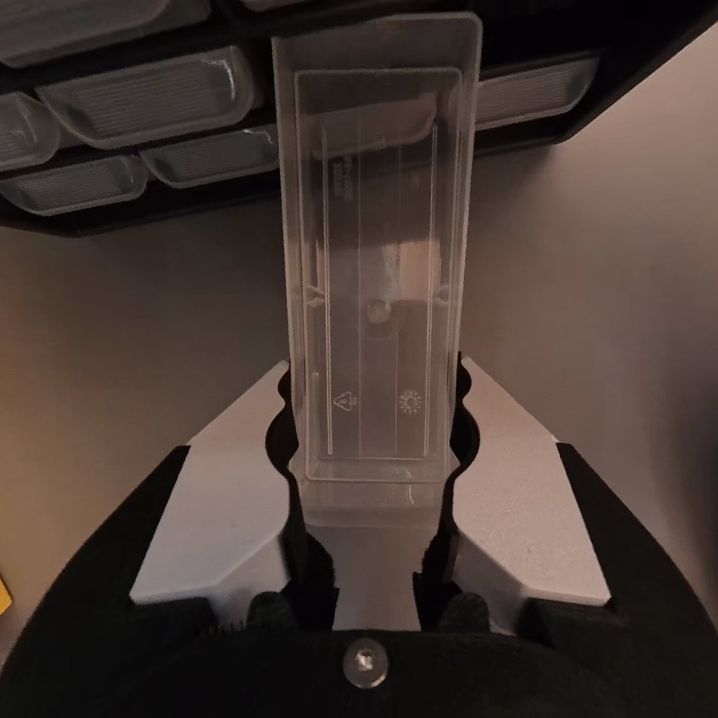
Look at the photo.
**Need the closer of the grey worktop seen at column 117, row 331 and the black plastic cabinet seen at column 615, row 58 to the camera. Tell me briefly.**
The black plastic cabinet.

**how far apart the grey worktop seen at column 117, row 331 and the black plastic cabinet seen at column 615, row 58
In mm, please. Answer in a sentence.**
It's about 262 mm.

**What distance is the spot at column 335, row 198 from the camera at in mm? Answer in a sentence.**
That's 150 mm.

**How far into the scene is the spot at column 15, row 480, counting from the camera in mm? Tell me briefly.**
Estimated at 253 mm.

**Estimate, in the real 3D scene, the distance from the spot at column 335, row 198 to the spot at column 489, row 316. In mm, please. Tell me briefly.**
Just about 116 mm.

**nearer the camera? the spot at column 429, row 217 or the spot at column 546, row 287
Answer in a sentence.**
The nearer one is the spot at column 429, row 217.

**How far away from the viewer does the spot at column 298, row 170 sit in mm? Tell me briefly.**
About 133 mm.

